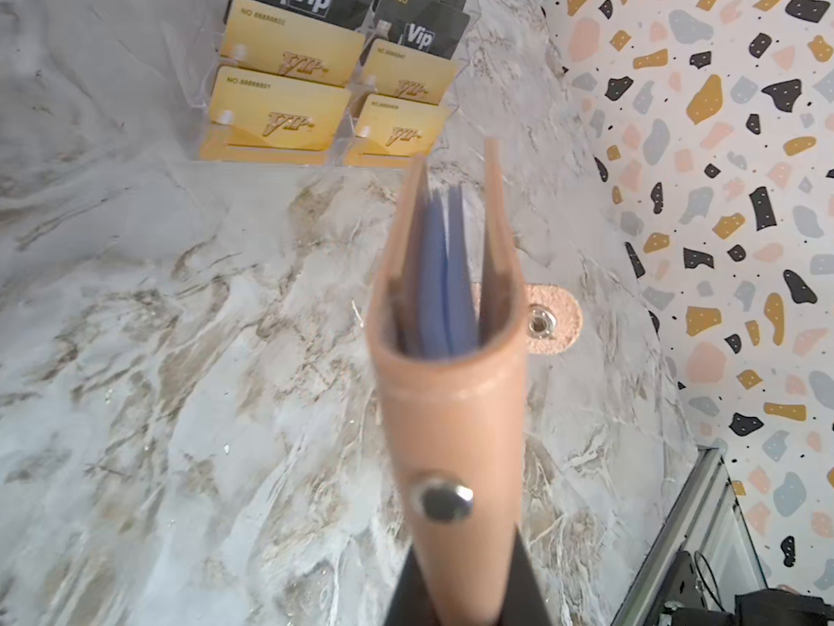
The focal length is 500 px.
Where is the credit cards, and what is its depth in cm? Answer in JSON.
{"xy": [300, 36], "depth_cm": 29.1}
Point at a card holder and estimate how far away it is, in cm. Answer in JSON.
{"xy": [456, 416], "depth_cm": 5.4}
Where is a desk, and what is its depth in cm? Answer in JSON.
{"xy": [28, 323], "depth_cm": 21.4}
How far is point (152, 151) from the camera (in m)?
0.272
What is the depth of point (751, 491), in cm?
74.5
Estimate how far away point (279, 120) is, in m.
0.306
